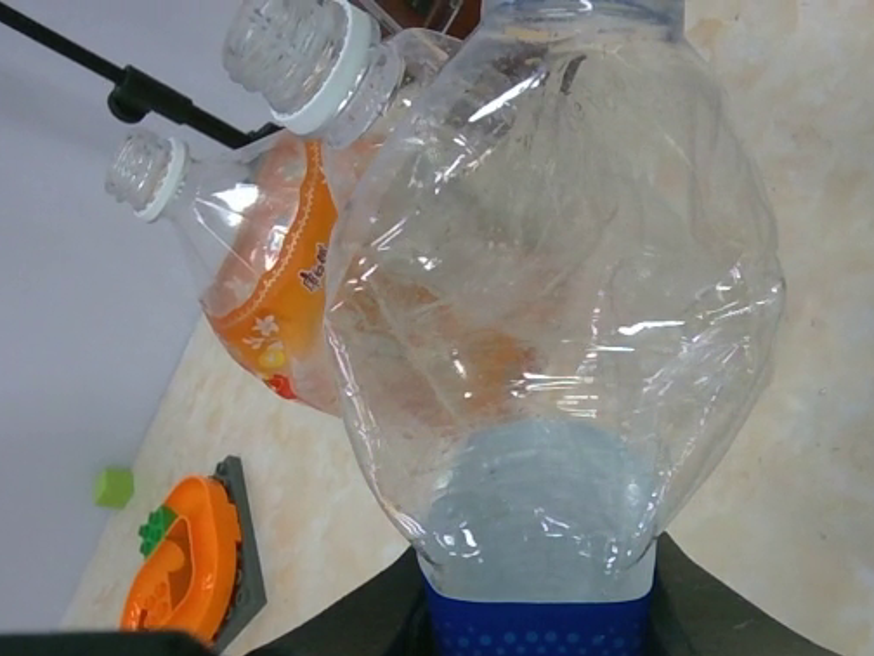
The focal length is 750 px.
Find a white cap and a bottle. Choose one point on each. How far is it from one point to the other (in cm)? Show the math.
White cap: pixel (314, 113), depth ≈ 16.6 cm
Bottle: pixel (555, 221), depth ≈ 9.3 cm
Difference in the image plane ≈ 6.8 cm
Depth difference = 16.6 - 9.3 = 7.3 cm
Total distance = sqrt(difference in the image plane^2 + depth difference^2) = sqrt(6.8^2 + 7.3^2) = 10.0 cm
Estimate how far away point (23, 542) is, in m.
0.660
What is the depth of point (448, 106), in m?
0.093
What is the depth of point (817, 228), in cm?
29.3
